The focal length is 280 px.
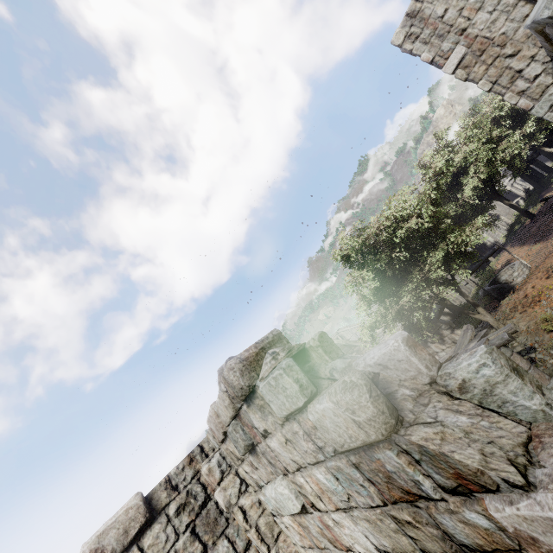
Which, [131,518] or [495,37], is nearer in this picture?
[131,518]

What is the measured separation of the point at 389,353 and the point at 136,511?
4336 mm

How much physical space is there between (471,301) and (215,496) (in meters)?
12.2

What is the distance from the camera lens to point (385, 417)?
172 cm

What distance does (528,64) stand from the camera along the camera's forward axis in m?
7.77

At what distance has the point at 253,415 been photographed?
10.3ft

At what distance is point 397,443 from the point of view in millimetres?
1723

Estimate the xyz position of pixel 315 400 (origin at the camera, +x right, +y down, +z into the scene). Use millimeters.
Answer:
(305, 961, 2143)

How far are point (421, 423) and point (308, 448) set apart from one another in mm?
1222

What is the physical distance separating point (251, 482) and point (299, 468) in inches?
72.2

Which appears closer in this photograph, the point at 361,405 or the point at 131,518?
the point at 361,405

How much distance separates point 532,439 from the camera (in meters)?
1.49

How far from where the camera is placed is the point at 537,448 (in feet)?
4.72

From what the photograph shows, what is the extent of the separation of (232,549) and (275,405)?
10.5ft

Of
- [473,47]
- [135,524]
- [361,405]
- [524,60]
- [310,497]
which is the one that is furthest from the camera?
[473,47]

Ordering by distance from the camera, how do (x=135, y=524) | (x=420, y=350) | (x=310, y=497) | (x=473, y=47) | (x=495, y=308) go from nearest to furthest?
(x=420, y=350), (x=310, y=497), (x=135, y=524), (x=473, y=47), (x=495, y=308)

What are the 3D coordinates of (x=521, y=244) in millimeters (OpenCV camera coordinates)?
(14687, -1891, 16578)

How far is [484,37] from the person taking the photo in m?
8.14

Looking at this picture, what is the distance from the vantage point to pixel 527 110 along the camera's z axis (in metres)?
8.09

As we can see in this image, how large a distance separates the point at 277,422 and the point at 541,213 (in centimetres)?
2271

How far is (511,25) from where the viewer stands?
7.71 m

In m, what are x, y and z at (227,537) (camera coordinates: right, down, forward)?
(-0.72, 3.83, 4.06)

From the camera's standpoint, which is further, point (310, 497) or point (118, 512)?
point (118, 512)
